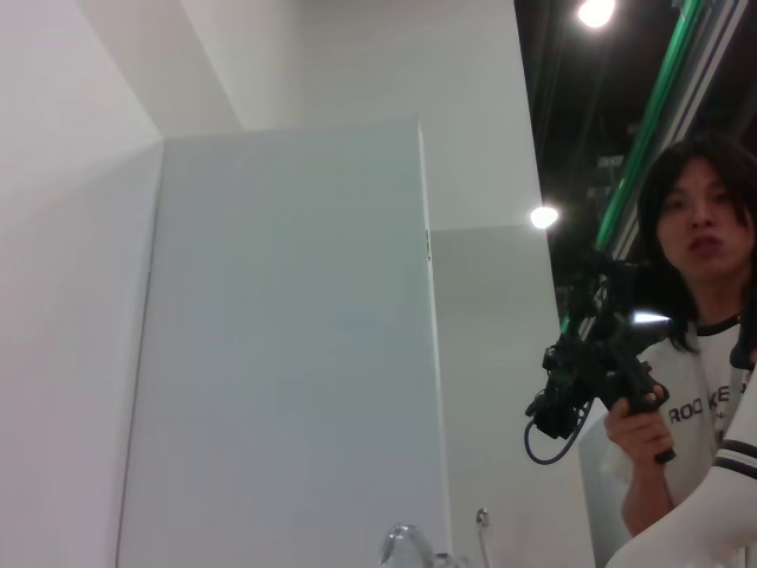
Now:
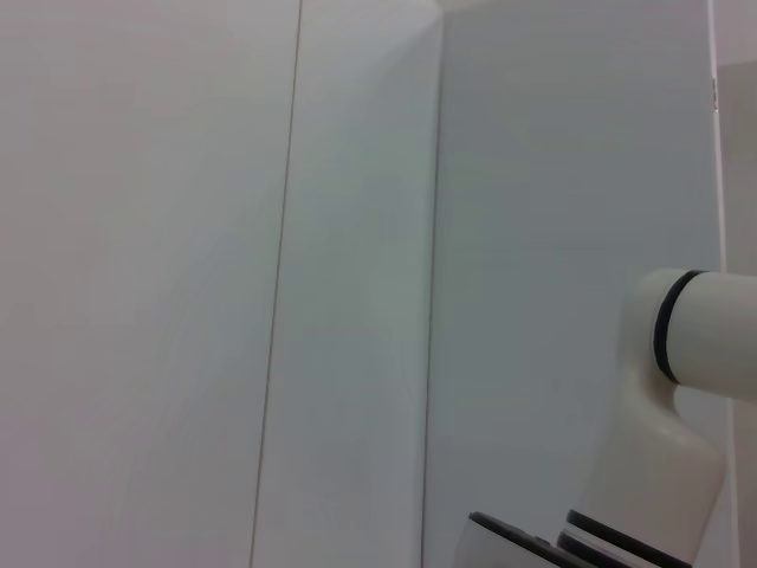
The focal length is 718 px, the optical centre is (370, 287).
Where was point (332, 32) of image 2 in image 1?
[18, 123]
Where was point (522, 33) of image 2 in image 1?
[246, 166]
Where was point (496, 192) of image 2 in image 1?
[213, 325]
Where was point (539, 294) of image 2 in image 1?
[256, 440]
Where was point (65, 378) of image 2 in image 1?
out of view
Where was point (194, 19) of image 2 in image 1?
out of view
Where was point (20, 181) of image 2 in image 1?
out of view
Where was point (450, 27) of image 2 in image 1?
[171, 152]
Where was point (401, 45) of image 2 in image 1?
[111, 158]
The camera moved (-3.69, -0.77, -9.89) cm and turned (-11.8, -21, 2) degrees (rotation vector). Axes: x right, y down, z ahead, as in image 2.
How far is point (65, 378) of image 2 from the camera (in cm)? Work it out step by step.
In image 1: out of view, so can't triangulate
Estimated depth ≈ 48.1 cm
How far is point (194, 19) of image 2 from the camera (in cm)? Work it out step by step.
In image 1: out of view, so can't triangulate
Estimated depth ≈ 61.7 cm
